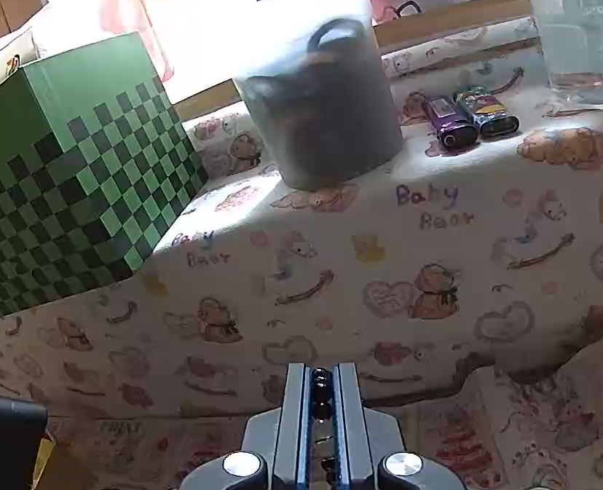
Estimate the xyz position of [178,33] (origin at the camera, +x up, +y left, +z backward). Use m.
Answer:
(0.344, 0.202, -0.651)

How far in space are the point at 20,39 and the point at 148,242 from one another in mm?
155

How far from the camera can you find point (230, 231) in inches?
9.63

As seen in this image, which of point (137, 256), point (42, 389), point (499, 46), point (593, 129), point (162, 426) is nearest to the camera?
point (593, 129)

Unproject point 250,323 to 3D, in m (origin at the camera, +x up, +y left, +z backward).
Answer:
(-0.048, 0.031, -0.270)

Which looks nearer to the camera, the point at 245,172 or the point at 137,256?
the point at 137,256

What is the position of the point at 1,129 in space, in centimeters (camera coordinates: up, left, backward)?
(6.5, 16.5, -20.0)

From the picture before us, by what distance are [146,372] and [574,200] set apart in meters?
0.311

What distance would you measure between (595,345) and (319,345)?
170 mm

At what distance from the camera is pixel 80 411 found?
1.228ft

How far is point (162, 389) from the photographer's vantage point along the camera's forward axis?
12.97 inches

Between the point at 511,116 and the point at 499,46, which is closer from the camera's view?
the point at 511,116

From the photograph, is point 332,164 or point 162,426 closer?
point 332,164

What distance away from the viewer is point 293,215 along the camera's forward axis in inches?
9.14

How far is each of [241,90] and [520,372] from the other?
0.242 m

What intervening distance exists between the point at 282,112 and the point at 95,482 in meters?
0.312

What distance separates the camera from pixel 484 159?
0.659 ft

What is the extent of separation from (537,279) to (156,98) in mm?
277

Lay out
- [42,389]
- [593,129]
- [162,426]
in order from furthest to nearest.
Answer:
[42,389] → [162,426] → [593,129]

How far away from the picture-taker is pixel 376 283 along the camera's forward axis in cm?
24.3

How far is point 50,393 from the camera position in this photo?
0.370 m

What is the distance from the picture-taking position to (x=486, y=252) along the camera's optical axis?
0.220m

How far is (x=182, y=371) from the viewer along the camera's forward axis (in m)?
0.311
